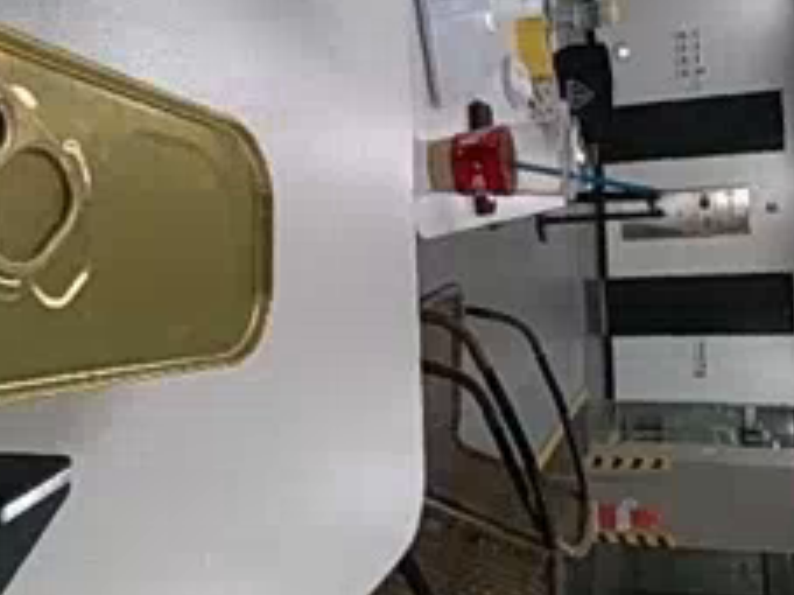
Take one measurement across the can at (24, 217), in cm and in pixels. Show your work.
Actual span ≈ 5.7 cm
Endpoints: (24, 33), (24, 397)
Span in the image = 397 - 33 = 364 px
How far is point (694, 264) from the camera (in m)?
8.462
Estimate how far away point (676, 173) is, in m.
8.458
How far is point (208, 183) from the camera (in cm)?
16.6
